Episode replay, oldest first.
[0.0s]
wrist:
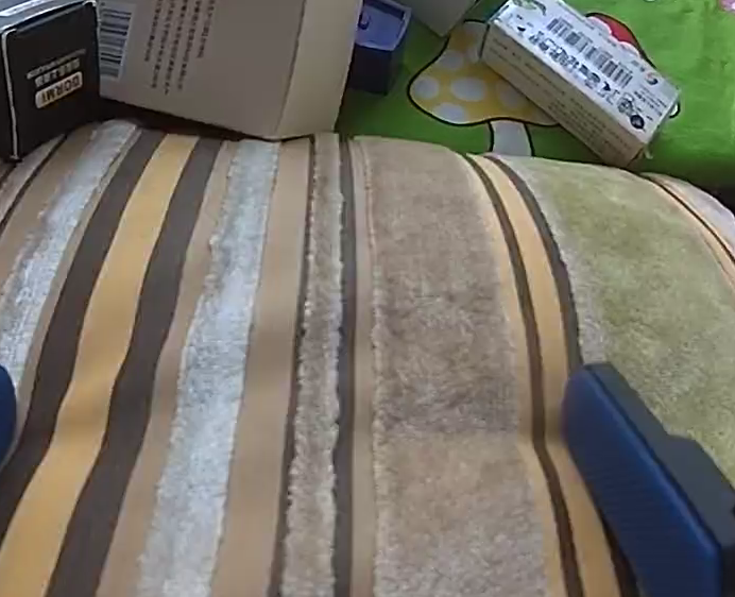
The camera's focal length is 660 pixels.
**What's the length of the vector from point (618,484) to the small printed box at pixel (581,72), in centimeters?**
Approximately 16.8 cm.

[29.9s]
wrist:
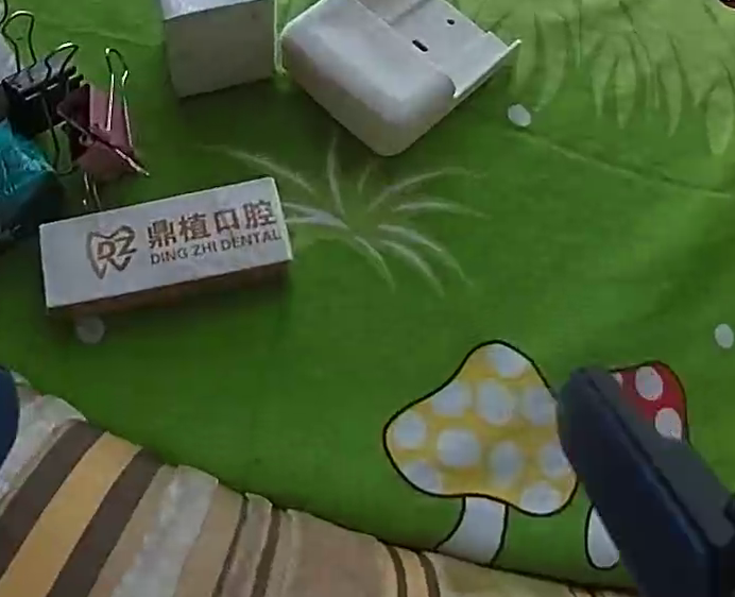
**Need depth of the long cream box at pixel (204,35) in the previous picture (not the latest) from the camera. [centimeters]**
Approximately 17.3 cm.

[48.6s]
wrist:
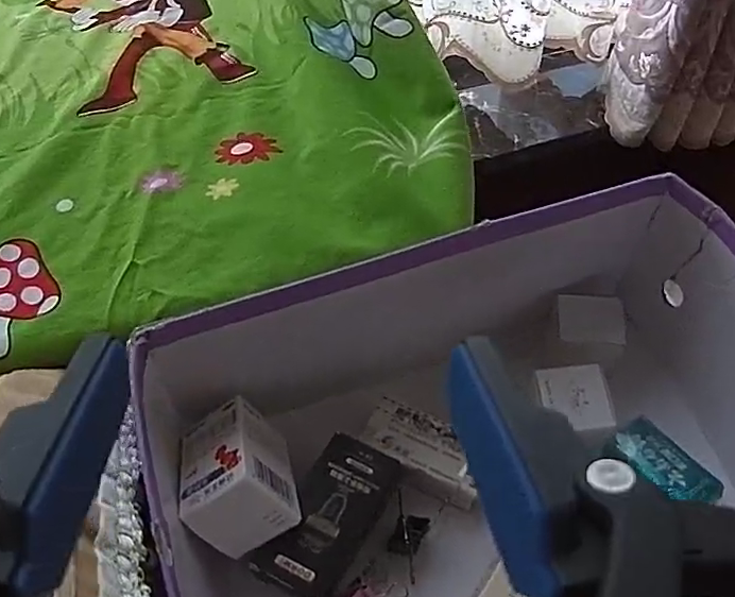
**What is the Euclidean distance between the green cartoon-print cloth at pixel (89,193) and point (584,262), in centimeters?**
Approximately 28.7 cm.

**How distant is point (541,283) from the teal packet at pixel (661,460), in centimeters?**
Approximately 12.4 cm.

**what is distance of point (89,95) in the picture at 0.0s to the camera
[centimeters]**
Approximately 17.1 cm.

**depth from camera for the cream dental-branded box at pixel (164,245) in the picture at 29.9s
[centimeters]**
Approximately 19.6 cm.

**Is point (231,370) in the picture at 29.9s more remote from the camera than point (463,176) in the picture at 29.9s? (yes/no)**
No.

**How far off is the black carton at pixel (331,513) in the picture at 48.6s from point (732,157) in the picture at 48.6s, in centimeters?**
Approximately 123.8 cm.

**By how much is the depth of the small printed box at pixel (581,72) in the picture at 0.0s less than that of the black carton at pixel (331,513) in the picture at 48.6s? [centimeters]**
8.9 cm.

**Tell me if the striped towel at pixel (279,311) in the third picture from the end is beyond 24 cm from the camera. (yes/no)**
No.

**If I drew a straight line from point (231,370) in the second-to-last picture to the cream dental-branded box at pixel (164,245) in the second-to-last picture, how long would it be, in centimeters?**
Approximately 4.4 cm.

